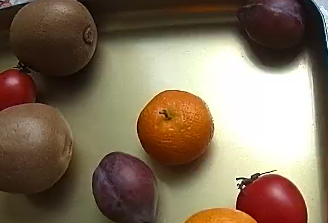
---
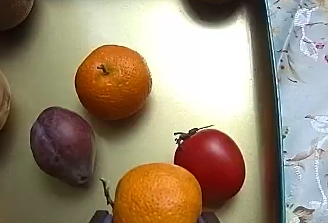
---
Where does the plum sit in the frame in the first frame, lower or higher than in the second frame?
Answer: lower
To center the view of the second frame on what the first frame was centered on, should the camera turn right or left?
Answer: left
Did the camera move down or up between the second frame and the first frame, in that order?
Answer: up
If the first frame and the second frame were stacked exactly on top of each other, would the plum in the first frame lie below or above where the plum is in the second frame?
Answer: below
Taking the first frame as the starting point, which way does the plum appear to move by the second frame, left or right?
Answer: left
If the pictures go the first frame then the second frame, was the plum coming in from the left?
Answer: no
